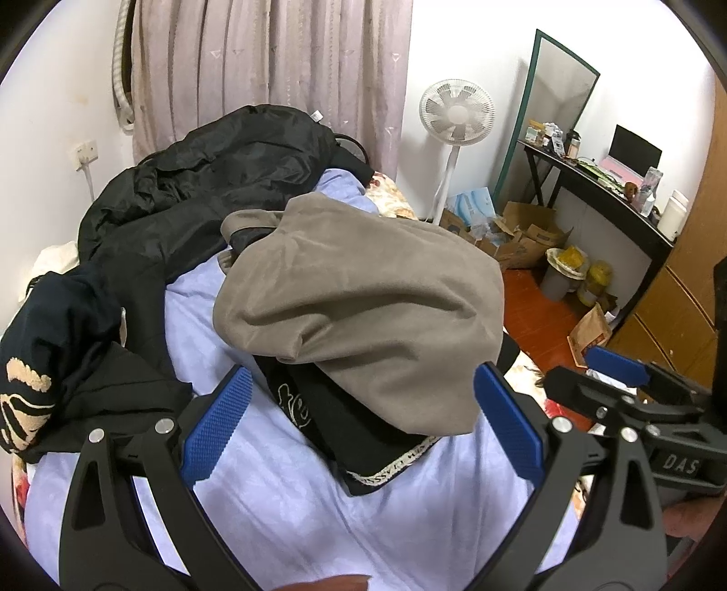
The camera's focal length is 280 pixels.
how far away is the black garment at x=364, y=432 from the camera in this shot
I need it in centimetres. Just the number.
24.1
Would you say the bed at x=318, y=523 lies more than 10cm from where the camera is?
Yes
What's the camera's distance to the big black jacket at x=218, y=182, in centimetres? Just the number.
57.2
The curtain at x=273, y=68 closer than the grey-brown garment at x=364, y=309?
No
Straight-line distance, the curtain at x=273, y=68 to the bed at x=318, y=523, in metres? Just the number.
1.249
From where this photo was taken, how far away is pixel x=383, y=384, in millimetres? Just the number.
239
